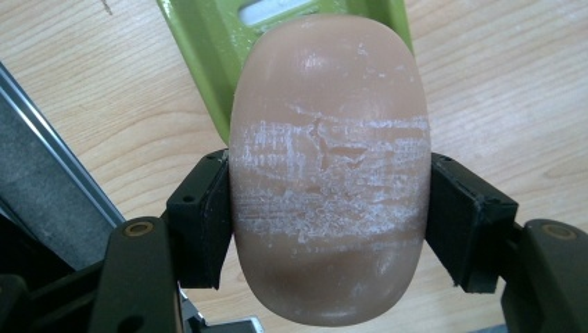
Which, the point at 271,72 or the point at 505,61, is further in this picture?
the point at 505,61

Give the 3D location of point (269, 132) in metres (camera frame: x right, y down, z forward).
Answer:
(-0.006, -0.008, 0.071)

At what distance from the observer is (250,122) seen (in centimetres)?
7.3

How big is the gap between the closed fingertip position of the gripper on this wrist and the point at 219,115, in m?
0.059

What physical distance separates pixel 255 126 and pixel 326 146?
17 mm

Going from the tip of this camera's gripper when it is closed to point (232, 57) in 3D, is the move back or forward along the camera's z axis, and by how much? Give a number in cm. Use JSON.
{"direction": "forward", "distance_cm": 3.6}

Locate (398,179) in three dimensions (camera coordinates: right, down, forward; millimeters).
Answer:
(25, 3, 73)

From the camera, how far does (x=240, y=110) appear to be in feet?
0.246

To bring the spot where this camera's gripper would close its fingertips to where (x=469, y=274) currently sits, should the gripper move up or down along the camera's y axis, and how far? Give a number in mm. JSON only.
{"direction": "down", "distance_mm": 17}

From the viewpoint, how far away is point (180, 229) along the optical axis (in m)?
0.067

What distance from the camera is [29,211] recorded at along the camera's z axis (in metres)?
1.026

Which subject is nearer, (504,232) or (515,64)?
(504,232)

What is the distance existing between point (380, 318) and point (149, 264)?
232mm

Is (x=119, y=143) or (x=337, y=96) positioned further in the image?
(x=119, y=143)

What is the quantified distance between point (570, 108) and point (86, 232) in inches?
50.85

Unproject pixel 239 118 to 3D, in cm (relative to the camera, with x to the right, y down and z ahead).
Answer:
(-1.4, -1.2, 7.5)

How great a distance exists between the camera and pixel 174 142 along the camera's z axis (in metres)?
0.183

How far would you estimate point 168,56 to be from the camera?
0.163 meters

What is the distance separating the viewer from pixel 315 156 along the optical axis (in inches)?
2.75

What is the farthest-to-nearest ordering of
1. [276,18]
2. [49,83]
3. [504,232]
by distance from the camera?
[49,83]
[276,18]
[504,232]

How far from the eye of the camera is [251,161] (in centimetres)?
7.2

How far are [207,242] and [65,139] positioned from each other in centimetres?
17.1

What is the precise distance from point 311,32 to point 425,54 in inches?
4.34

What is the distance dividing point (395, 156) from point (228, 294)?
207 millimetres

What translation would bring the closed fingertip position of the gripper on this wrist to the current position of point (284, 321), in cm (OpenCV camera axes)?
(-1.7, 11.8, 13.1)

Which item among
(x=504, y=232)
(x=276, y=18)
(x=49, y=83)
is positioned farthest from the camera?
(x=49, y=83)

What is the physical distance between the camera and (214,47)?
0.470 ft
